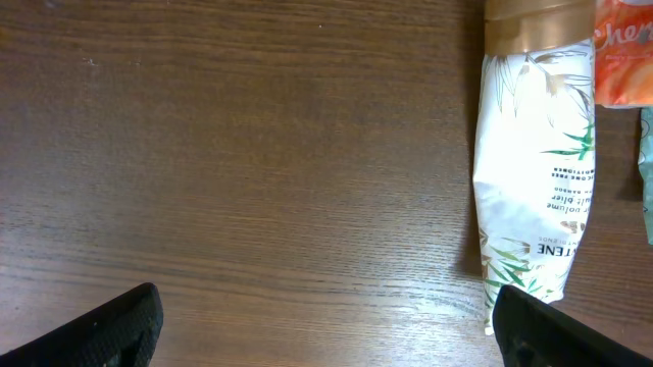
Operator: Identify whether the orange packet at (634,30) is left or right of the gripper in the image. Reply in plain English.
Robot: With the gripper as reference, the orange packet at (634,30) sits to the right.
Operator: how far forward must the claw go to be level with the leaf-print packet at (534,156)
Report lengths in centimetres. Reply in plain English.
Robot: Depth-wise, along the approach, the leaf-print packet at (534,156) lies in front of the fingers by 10.2cm.
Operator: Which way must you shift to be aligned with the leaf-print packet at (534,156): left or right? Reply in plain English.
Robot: The lateral correction needed for the leaf-print packet at (534,156) is to the right.
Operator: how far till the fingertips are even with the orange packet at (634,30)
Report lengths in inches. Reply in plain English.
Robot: The forward distance from the fingertips along the approach axis to the orange packet at (634,30) is 5.3in.
